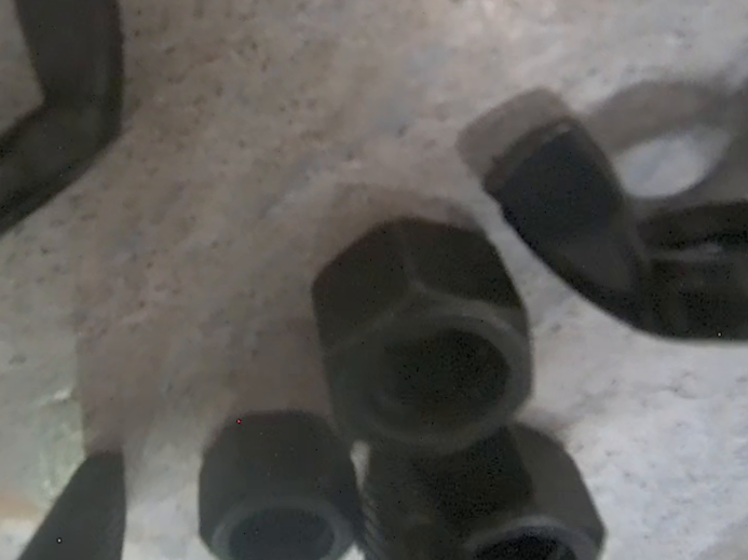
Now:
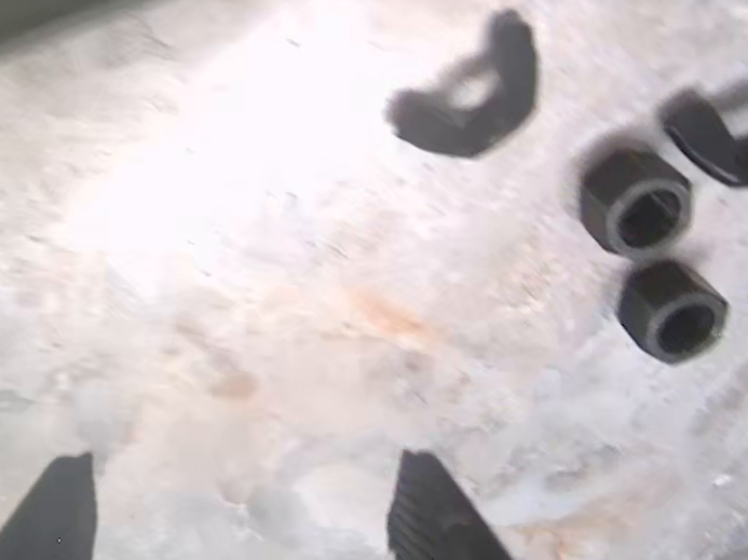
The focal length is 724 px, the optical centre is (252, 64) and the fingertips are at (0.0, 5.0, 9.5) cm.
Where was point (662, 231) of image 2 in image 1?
[475, 401]
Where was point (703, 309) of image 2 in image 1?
[548, 541]
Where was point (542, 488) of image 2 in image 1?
out of view
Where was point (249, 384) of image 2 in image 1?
out of view
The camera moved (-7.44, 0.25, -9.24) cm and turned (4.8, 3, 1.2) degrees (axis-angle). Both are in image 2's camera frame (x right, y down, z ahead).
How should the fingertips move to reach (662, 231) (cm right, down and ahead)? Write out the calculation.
In image 1: (475, 401)
Lens distortion: small
With the camera's turn undone = (475, 401) rotated by (-4.8, -3, -1.2) degrees = (451, 467)
Parallax in y = 467 - 231 = 236 px
Pixels from centre = 467 - 64 = 403 px
Depth = (focal length * move down - pixels from centre * move ahead) / parallax = (724 * 0.25 - 403 * (-9.24)) / 236 = (181 - (-3723.72)) / 236 = 3904.72 / 236 = 16.5 cm
Right of the camera ~ 9.4 cm
Down from the camera ~ 3.6 cm
Offset = (right, down, depth) - fingertips = (9.4, 3.6, 16.5) - (0.0, 5.0, 9.5) = (9.4, -1.4, 7.0) cm
Is that point where the fingertips would close? no
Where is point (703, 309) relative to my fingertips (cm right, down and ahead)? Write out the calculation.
In image 1: (548, 541)
Lens distortion: small
With the camera's turn undone = (548, 541) rotated by (-4.8, -3, -1.2) degrees = (532, 616)
Parallax in y = 616 - 309 = 307 px
Pixels from centre = 616 - 64 = 552 px
Depth = (focal length * move down - pixels from centre * move ahead) / parallax = (724 * 0.25 - 552 * (-9.24)) / 307 = (181 - (-5100.48)) / 307 = 5281.48 / 307 = 17.2 cm
Right of the camera ~ 10.7 cm
Down from the camera ~ 5.4 cm
Offset = (right, down, depth) - fingertips = (10.7, 5.4, 17.2) - (0.0, 5.0, 9.5) = (10.7, 0.4, 7.7) cm
Is that point where the fingertips would close? no
